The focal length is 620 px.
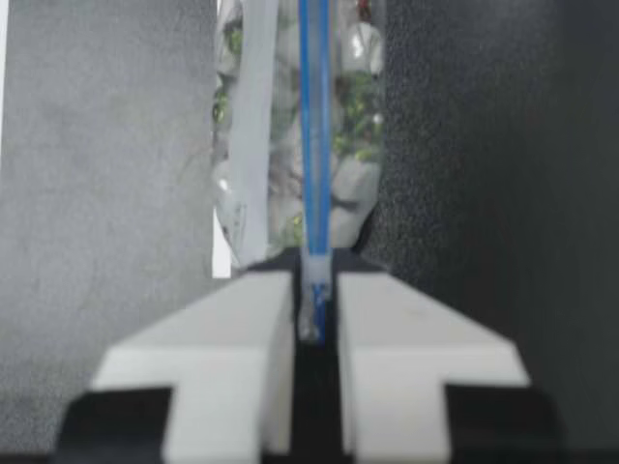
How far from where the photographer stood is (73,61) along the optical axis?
11.07 inches

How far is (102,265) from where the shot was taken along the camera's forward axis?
0.276 m

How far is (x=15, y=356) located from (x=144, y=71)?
14.1cm

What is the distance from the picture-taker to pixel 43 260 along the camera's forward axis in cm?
27.6

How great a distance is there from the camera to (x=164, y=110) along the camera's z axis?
0.283 meters

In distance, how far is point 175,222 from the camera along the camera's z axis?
0.279 m

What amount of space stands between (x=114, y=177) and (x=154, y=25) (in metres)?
0.073

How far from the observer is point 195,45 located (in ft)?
0.936

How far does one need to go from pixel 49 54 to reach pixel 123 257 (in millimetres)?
99

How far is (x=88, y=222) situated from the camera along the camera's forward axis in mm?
278

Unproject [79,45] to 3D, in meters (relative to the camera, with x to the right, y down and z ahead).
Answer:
(-0.104, -0.090, 0.282)

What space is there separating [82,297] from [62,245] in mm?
25

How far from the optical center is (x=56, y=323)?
274mm

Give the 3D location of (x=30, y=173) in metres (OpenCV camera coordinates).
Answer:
(-0.125, -0.031, 0.278)

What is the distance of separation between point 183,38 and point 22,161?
92 millimetres

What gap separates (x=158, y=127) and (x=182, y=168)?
2.2 cm

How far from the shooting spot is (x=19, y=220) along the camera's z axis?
27.6cm

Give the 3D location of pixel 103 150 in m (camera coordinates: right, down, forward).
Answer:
(-0.092, -0.041, 0.280)
